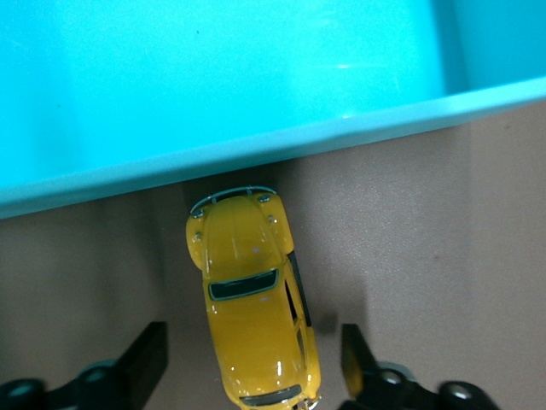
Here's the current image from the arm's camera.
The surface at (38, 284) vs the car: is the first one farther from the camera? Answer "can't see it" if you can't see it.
yep
